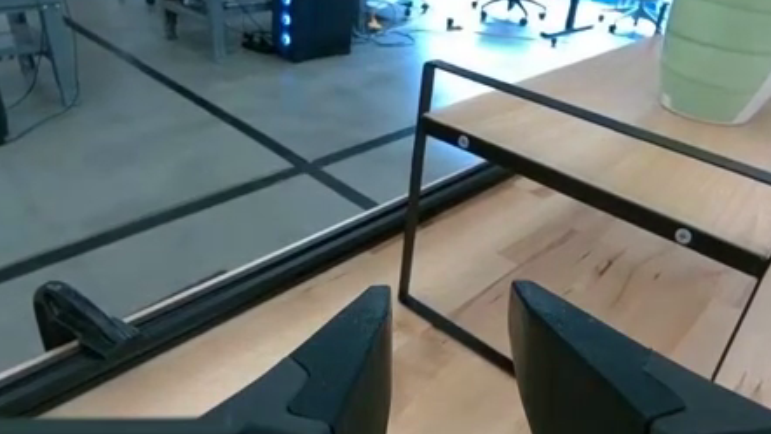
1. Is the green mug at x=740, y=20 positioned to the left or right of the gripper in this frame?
Right, no doubt.
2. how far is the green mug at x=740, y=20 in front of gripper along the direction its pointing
Around 0.262 m forward.
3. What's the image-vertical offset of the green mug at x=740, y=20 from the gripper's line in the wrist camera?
Should be 0.047 m up.
